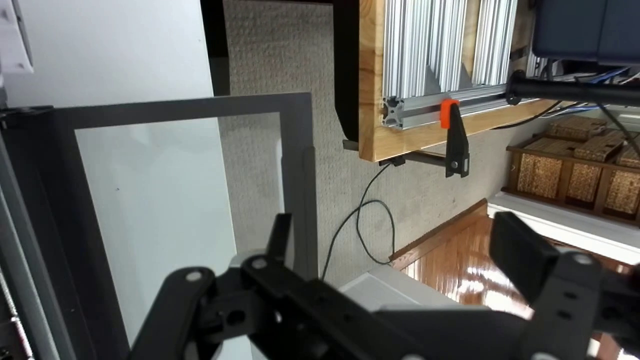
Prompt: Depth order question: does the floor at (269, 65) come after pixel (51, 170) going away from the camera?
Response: Yes.

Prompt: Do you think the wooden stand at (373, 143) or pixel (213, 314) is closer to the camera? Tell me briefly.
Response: Out of the wooden stand at (373, 143) and pixel (213, 314), closest to the camera is pixel (213, 314).

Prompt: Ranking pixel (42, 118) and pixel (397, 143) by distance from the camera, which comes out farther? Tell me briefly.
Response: For pixel (42, 118) versus pixel (397, 143), the deeper object is pixel (397, 143).

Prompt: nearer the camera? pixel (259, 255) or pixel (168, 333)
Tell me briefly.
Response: Comparing how far pixel (259, 255) and pixel (168, 333) are from the camera, the nearer is pixel (168, 333).

